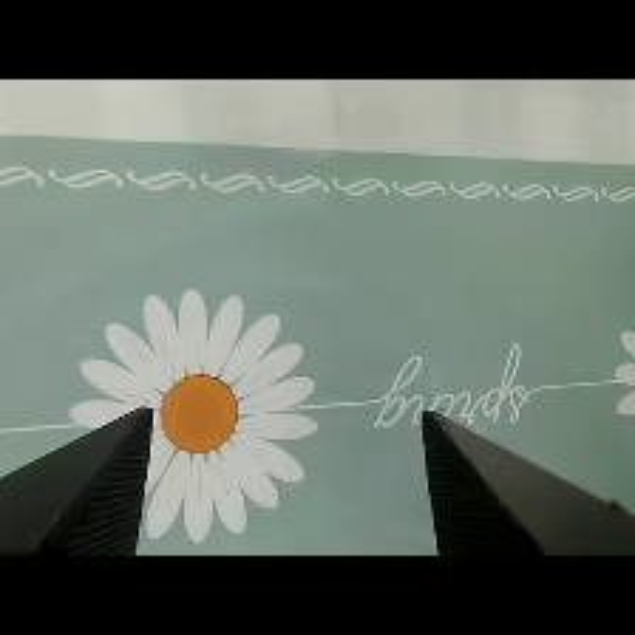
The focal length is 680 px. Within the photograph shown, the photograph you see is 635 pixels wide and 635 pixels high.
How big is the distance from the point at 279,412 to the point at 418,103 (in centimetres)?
18.5

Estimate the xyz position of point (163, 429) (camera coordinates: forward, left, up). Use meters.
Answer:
(0.325, 0.064, -0.048)

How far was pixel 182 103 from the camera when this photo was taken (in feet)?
1.085

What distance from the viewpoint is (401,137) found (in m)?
0.370

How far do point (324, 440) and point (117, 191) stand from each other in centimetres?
16.1

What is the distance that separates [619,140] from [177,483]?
33.2 centimetres

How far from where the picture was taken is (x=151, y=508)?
32.2cm

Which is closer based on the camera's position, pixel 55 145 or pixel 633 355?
pixel 55 145

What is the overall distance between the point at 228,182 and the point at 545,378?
0.710 feet

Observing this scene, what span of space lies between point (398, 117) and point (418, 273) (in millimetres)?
85

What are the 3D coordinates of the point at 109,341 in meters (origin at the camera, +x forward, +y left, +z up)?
(0.319, 0.087, -0.006)

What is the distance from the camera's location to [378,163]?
0.365 meters

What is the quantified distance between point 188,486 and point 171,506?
12mm

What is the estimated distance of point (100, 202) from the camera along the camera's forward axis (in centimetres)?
31.8

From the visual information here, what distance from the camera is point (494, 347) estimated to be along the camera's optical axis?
389 millimetres

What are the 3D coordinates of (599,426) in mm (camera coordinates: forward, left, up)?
(412, -184, -60)

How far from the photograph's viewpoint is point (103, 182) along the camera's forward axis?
0.319 m

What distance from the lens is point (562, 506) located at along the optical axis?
0.085 m

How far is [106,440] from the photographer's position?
0.336 ft
